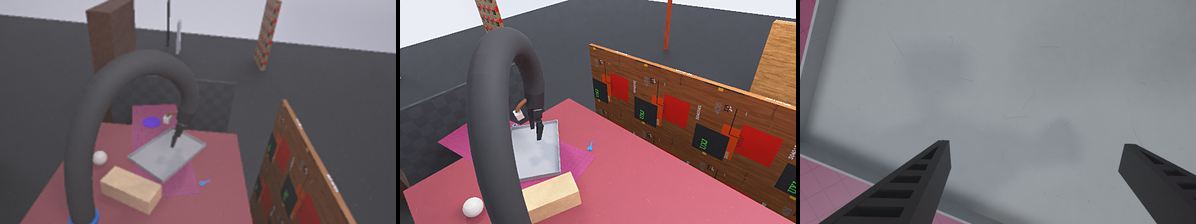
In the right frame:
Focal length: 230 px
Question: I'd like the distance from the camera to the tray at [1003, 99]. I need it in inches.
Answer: Approximately 6.6 inches

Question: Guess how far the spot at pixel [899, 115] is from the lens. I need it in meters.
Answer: Approximately 0.174 meters

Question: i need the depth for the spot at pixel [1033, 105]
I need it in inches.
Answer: Approximately 6.5 inches

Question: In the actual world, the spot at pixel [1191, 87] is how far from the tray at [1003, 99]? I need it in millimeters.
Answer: Approximately 127 millimeters

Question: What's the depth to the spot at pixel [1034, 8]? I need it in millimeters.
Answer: Approximately 156 millimeters

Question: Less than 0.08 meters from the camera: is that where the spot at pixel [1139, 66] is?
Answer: No

